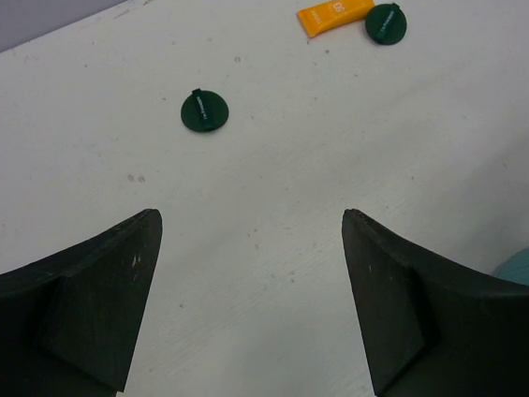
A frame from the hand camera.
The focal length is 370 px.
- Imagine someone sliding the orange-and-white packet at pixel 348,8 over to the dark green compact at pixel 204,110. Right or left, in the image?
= left
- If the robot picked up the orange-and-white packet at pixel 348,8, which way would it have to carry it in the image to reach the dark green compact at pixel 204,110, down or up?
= down
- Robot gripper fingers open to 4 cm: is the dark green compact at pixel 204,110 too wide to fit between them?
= yes
